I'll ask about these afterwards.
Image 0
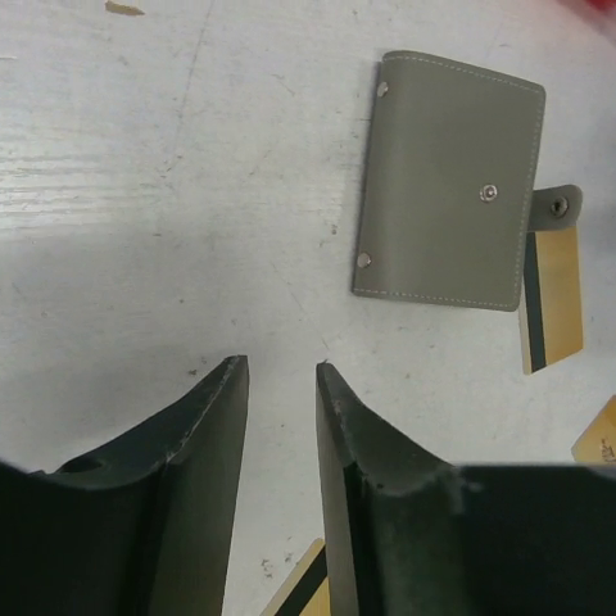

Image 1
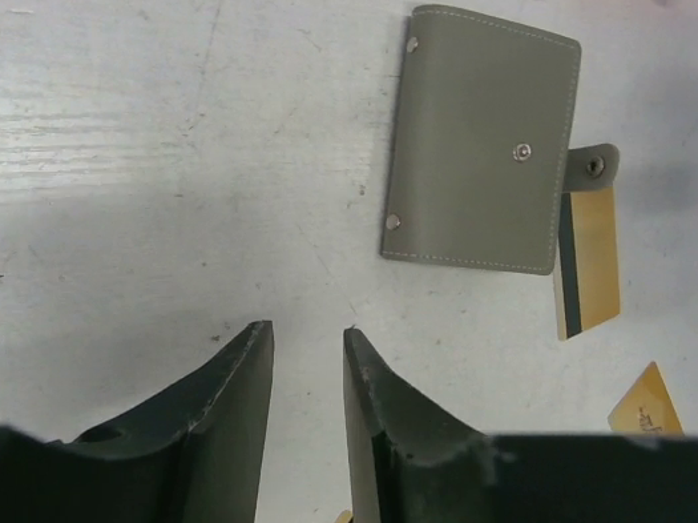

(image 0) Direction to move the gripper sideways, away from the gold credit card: left.
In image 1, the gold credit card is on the right.
